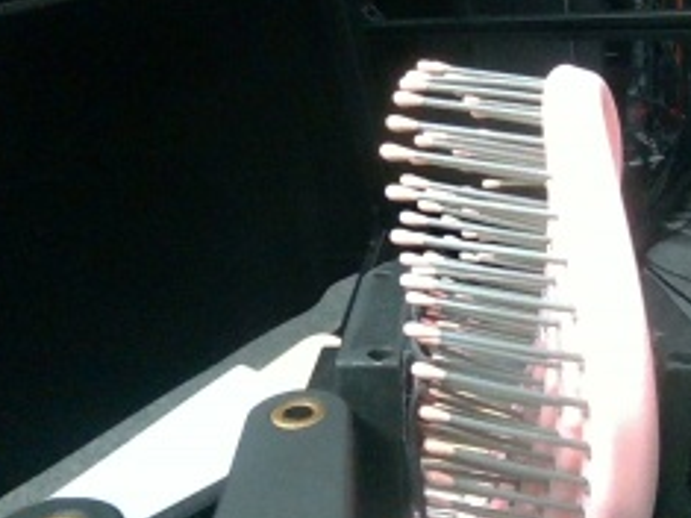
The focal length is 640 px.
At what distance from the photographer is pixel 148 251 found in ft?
4.15

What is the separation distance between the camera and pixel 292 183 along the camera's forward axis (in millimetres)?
1468

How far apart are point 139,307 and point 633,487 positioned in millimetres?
1279

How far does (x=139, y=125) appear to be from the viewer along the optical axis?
1.21 m

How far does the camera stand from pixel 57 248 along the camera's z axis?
1.15 meters

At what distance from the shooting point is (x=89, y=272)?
1.20 meters

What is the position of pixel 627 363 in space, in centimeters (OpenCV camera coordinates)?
(3.0, 1.1, 6.5)

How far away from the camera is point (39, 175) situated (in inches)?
43.87

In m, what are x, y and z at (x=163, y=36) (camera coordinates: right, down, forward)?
(-0.315, -0.392, 1.199)

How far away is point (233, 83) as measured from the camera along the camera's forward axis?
1312 millimetres

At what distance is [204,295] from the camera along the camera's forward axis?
1368 mm

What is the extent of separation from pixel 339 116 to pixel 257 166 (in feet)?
0.81

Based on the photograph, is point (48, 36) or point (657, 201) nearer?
point (48, 36)

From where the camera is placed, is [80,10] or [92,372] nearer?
[80,10]

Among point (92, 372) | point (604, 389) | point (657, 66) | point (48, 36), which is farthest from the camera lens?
point (657, 66)

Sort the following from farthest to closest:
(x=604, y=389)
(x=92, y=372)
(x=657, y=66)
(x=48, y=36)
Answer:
1. (x=657, y=66)
2. (x=92, y=372)
3. (x=48, y=36)
4. (x=604, y=389)

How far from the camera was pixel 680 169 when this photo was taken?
5.886 ft

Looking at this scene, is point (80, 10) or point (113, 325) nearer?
point (80, 10)

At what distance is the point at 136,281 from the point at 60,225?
173 mm

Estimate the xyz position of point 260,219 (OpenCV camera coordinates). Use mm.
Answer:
(-177, -84, 1428)

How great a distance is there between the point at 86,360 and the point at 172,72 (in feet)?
1.78

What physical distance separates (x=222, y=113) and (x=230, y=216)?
0.21 metres

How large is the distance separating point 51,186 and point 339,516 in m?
1.18
